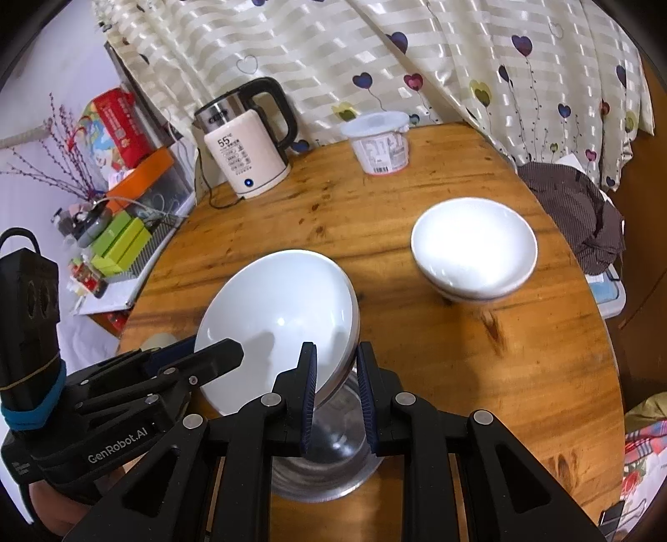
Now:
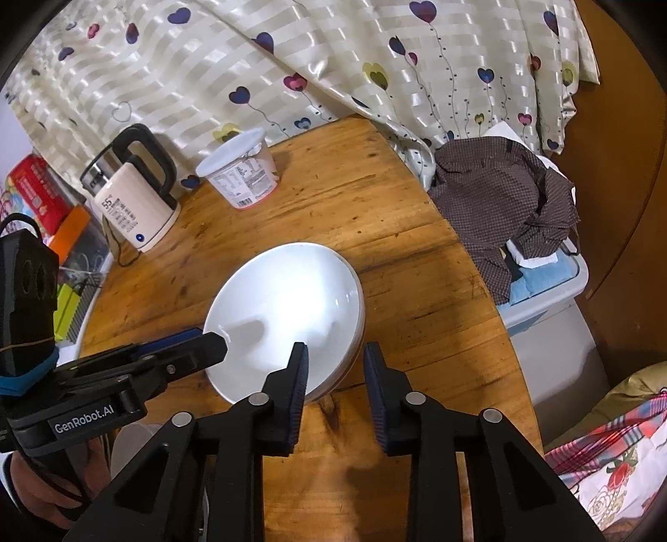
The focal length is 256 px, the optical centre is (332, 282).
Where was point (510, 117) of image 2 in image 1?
[579, 151]
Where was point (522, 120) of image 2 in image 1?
[588, 155]
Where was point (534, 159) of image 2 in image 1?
[596, 191]
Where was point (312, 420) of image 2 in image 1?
[478, 332]
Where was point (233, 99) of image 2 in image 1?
[355, 82]
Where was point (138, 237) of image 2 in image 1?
[246, 181]
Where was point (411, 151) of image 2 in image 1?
hidden
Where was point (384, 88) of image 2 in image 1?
[486, 105]
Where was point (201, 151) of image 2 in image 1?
[318, 120]
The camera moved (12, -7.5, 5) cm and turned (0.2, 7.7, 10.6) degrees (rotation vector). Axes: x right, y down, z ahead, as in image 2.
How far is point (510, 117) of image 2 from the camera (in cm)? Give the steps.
Match in image 1: (579, 151)
Lens distortion: too large to triangulate
Depth by eye ≈ 46.3 cm
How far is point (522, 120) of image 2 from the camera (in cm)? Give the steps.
Match in image 1: (588, 155)
Lens distortion: too large to triangulate
Depth by eye ≈ 43.9 cm
